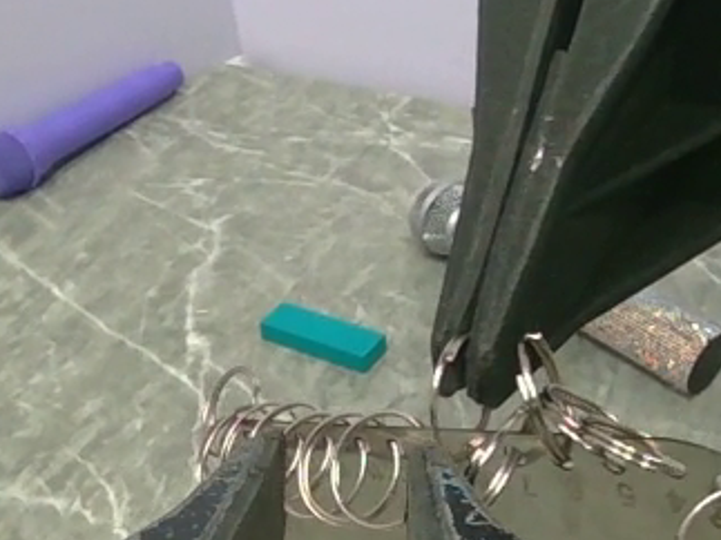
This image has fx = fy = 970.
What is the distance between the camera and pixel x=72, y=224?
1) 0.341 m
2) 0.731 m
2) 0.731 m
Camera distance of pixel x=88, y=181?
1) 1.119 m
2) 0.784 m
2) 0.784 m
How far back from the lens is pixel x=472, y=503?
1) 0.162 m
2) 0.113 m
2) 0.113 m
